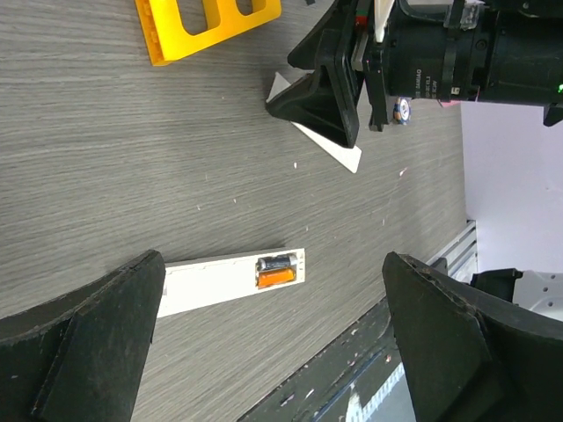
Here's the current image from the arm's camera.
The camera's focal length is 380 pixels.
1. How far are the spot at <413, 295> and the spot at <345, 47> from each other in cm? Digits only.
15.1
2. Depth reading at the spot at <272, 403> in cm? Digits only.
33.3
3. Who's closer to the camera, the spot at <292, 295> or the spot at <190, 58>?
spot at <190, 58>
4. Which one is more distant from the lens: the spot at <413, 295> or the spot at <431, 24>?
spot at <431, 24>
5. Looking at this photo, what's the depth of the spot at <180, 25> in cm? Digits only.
24.2
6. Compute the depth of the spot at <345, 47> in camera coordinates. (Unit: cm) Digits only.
21.1
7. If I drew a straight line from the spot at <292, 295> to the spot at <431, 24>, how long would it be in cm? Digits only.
24.3
